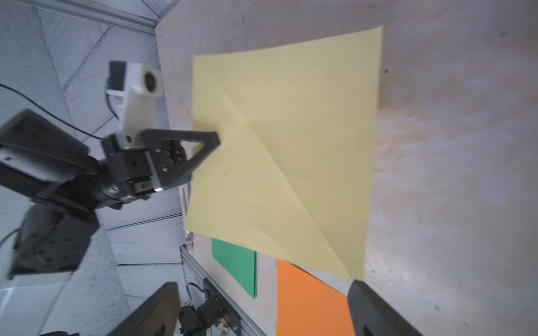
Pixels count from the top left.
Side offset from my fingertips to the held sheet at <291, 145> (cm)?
right: 2.2 cm
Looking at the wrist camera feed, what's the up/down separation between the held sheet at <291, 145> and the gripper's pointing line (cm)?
up: 3.5 cm
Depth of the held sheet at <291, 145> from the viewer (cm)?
17.2 cm
